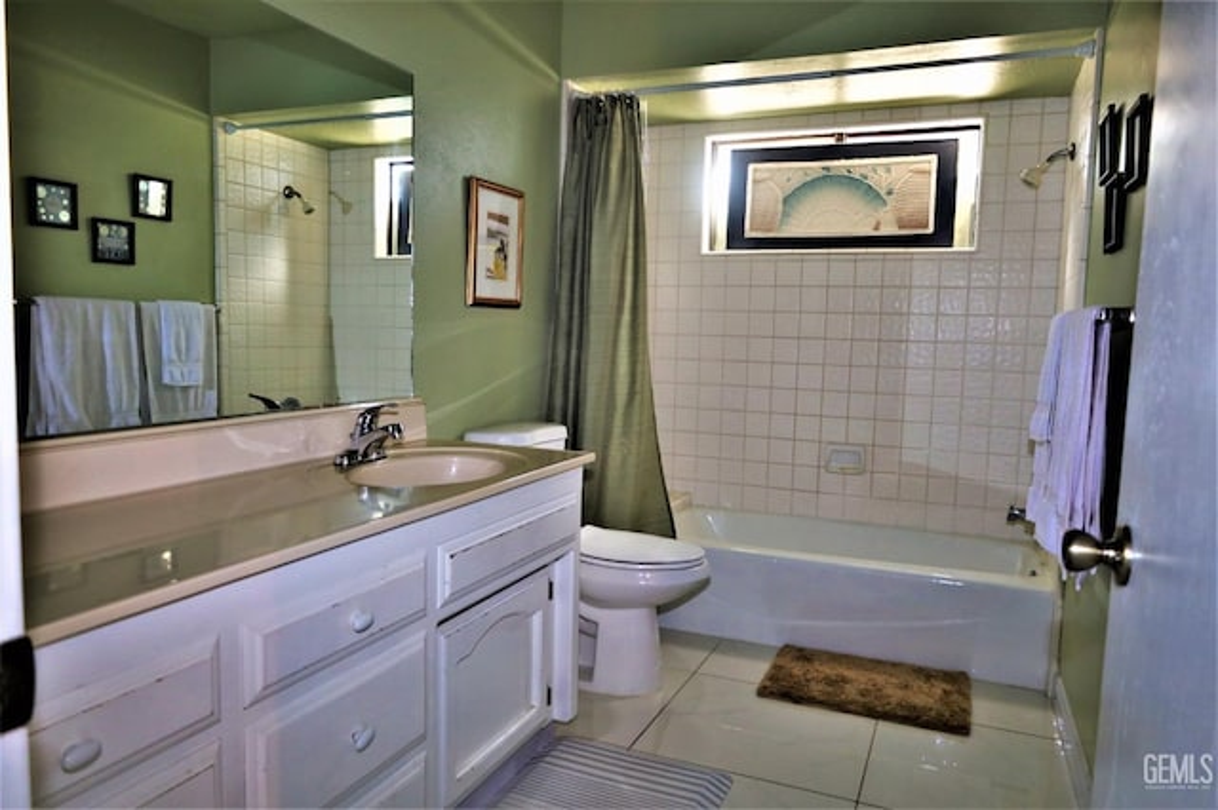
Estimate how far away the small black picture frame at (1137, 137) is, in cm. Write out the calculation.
Edges: (1141, 94), (1133, 191)
Physical size ~ 22.6 cm
Size in pixels = sqrt((1141 - 1133)**2 + (191 - 94)**2) = 97 px
Focal length ~ 850 px
Depth = focal length * physical size / size in pixels = 850 * 22.6 / 97 = 198.0 cm
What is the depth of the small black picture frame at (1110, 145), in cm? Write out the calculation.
Edges: (1111, 103), (1106, 185)
Physical size ~ 22.1 cm
Size in pixels = sqrt((1111 - 1106)**2 + (185 - 103)**2) = 82 px
Depth = focal length * physical size / size in pixels = 850 * 22.1 / 82 = 229.1 cm
